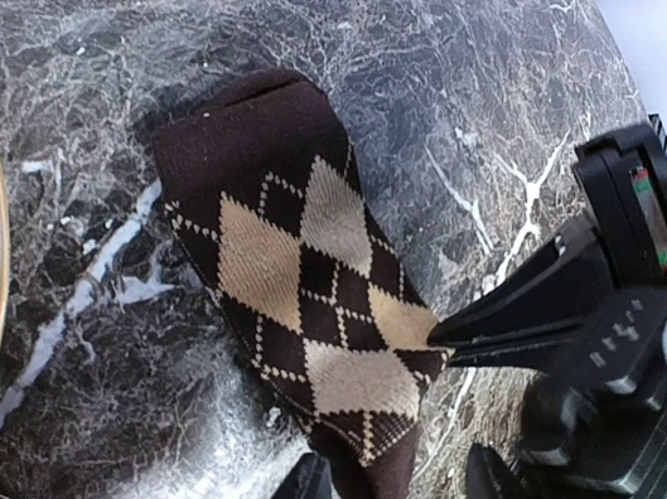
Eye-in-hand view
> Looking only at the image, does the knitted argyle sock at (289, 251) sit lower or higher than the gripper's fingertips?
higher
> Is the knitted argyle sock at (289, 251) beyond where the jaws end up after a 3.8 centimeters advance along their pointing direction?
yes
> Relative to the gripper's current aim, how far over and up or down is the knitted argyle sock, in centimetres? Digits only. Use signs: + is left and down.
[+3.8, -1.8]
